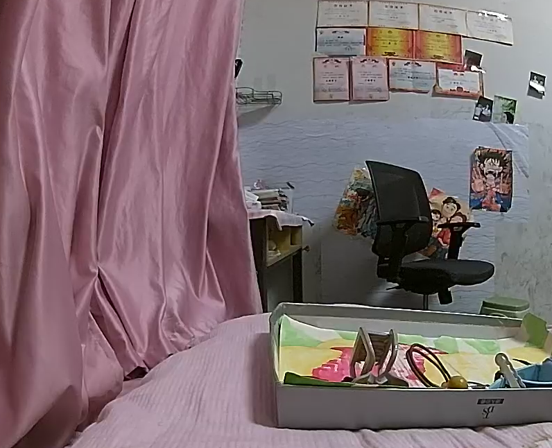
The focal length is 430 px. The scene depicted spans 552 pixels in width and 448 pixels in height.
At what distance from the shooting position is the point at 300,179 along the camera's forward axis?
7.620 feet

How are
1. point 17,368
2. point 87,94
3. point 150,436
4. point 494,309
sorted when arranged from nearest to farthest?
point 150,436 < point 17,368 < point 87,94 < point 494,309

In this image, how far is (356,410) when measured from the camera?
0.274 m

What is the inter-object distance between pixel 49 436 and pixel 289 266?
6.320ft

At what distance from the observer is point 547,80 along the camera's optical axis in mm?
2096

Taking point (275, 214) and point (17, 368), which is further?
point (275, 214)

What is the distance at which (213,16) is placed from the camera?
1.326 metres

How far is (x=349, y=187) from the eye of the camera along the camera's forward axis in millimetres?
2281

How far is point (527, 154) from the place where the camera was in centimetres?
211.4

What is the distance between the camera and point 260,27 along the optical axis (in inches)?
93.82

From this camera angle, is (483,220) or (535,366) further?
(483,220)

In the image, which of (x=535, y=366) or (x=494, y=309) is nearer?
(x=535, y=366)

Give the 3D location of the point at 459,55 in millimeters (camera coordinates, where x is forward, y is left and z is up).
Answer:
(2191, -970, 1040)

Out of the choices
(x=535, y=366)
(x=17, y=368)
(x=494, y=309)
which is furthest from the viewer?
(x=494, y=309)

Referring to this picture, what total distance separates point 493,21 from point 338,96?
1.068m

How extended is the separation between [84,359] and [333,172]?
6.288 ft

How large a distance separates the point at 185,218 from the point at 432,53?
5.970 ft

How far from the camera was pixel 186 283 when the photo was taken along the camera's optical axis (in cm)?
104.0

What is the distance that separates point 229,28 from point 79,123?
0.885 metres

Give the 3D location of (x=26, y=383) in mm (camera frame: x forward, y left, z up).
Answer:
(362, 263, -136)

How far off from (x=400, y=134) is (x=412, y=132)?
0.216 feet

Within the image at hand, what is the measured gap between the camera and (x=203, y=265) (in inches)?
43.30

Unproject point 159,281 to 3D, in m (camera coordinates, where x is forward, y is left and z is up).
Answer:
(0.949, 0.267, -0.118)
